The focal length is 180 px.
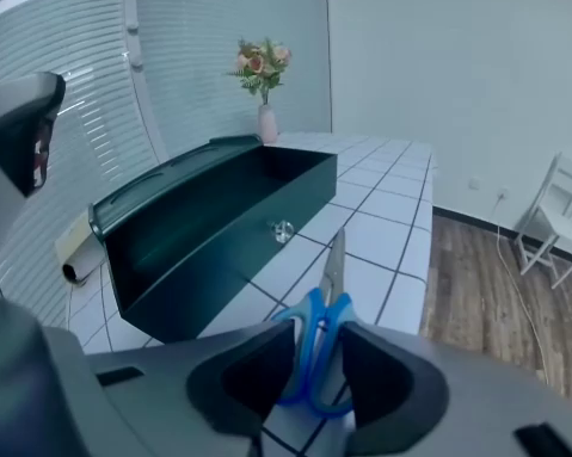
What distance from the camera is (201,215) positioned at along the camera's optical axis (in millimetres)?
232

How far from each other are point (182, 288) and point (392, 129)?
1.457 meters

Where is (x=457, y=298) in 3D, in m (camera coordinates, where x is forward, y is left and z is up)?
(0.704, -0.966, -0.412)

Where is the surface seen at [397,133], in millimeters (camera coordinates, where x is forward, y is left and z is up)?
(1057, -771, 706)

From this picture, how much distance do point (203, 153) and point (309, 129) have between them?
2.895ft

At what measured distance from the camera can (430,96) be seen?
79.4 centimetres

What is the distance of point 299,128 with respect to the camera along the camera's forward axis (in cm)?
92.6

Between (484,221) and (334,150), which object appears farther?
(484,221)

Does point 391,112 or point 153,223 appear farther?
point 391,112

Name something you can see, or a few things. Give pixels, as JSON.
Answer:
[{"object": "scissors", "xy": [321, 332]}]

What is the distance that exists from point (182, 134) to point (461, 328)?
146.1 cm

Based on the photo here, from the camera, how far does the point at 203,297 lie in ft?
0.383

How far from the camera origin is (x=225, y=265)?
0.126 meters

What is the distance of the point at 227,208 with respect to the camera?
0.255m

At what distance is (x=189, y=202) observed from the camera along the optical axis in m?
0.213

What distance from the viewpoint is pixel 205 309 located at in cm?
12.1

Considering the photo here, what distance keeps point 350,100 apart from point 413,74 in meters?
0.468

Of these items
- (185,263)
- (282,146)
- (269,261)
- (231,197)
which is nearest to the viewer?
(185,263)
